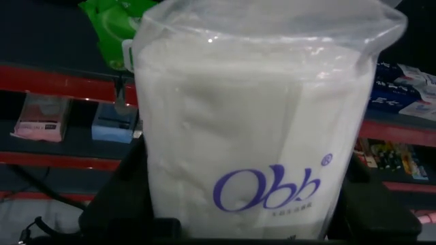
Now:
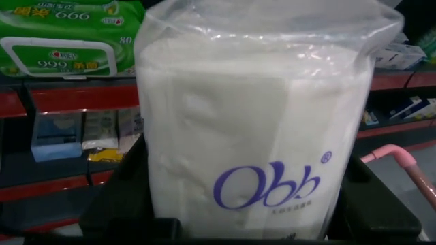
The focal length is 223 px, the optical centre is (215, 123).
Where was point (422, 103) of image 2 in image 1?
out of view
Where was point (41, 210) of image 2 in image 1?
[78, 181]
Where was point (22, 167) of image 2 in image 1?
[80, 140]
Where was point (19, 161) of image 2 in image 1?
[79, 135]
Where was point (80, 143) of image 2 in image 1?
[132, 131]
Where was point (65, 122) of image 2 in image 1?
[124, 109]
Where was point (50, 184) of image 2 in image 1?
[99, 162]
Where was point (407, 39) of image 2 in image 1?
out of view
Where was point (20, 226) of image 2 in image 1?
[59, 191]
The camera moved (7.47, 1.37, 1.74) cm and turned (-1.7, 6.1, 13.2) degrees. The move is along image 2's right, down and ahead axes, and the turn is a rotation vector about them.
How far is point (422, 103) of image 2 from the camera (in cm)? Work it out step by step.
In image 1: out of view, so can't triangulate
Depth: about 103.7 cm
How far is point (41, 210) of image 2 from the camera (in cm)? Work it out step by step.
In image 1: (78, 181)
Lens distortion: small
Without the rotation = (78, 181) rotated by (1.7, -6.1, -13.2) degrees = (62, 212)
Parallax in x = 62 - 41 = 21 px
Pixels from centre = 62 - 215 = -153 px
Depth = (focal length * move right - pixels from centre * move ahead) / parallax = (223 * 7.47 - (-153) * 1.74) / 21 = (1665.81 - (-266.22)) / 21 = 1932.03 / 21 = 92.0 cm
